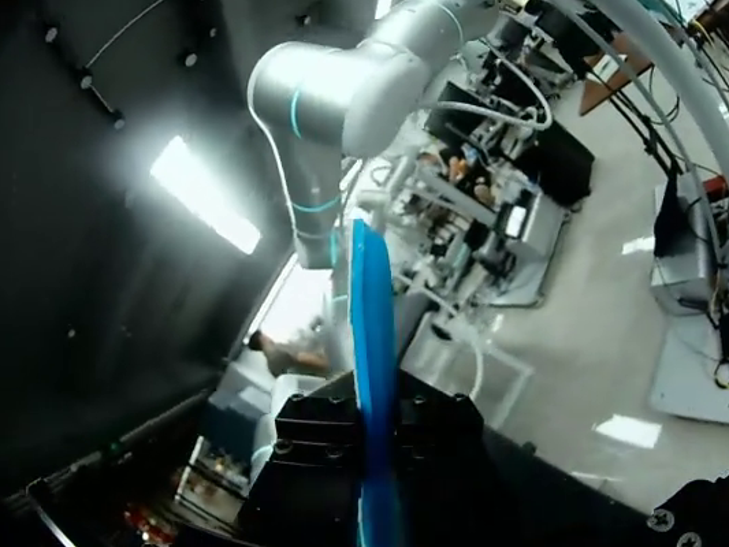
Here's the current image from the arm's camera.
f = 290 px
What's farther from the viewpoint: the spot at pixel <219, 346> or the spot at pixel <502, 151>? Answer: the spot at pixel <219, 346>
Check the photo: how much farther is the spot at pixel <513, 104> than the spot at pixel <226, 81>? A rough figure will do. Answer: 3ft
What depth does the camera see the spot at pixel <192, 242> at? A rough figure will do. Answer: 10ft
Between the spot at pixel <565, 78> and the spot at pixel <519, 279>, which is at greater depth? Answer: the spot at pixel <565, 78>
